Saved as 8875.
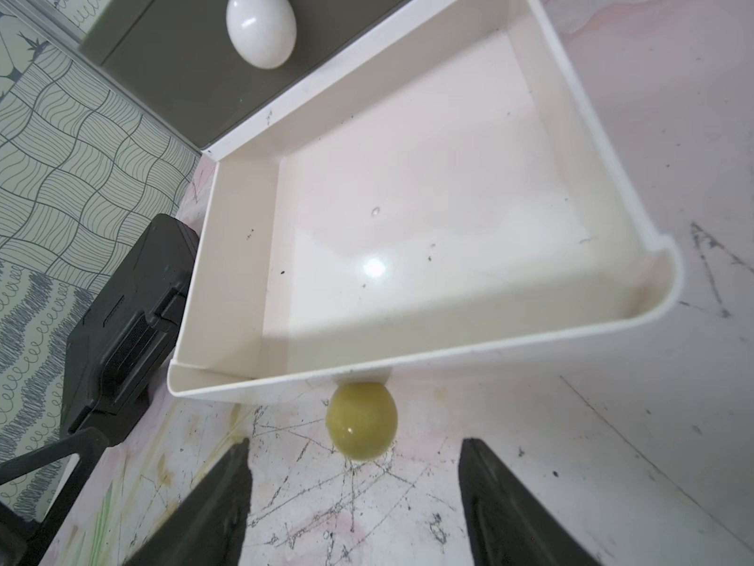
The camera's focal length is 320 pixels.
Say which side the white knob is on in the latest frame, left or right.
left
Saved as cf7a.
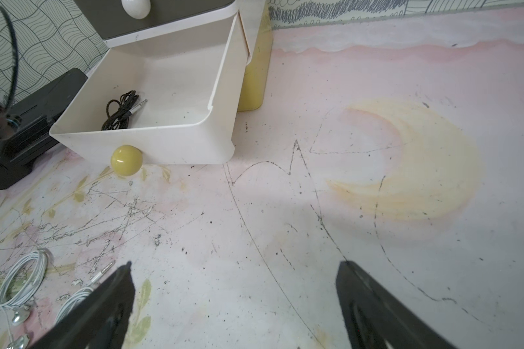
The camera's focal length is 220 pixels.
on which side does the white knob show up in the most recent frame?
left
